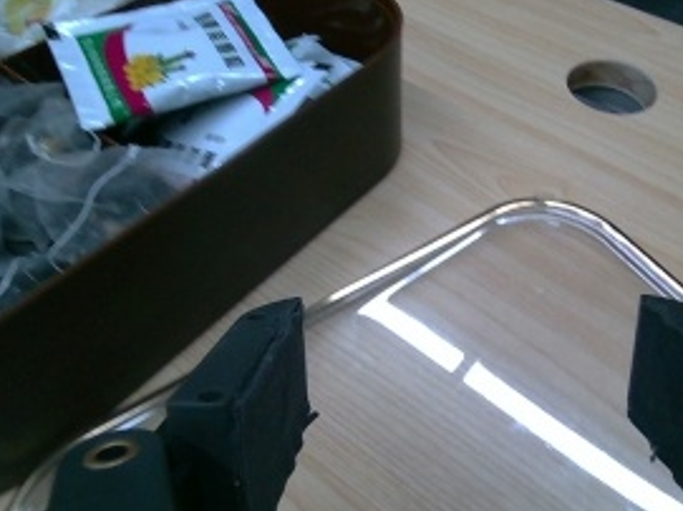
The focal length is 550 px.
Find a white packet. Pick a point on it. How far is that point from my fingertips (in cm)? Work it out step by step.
Where the fingertips would meet: pixel (465, 336), depth: about 11.2 cm
White packet: pixel (157, 59), depth: about 20.9 cm
Forward = object depth - fingertip depth = 20.9 - 11.2 = 9.7 cm
Right of the fingertips: about -11.1 cm
Down from the fingertips: about -10.0 cm
Distance = sqrt(forward^2 + right^2 + down^2) = sqrt(9.7^2 + (-11.1)^2 + (-10.0)^2) = 17.8 cm
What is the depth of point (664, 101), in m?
0.30
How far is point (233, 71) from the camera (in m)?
0.21
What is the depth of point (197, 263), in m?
0.19
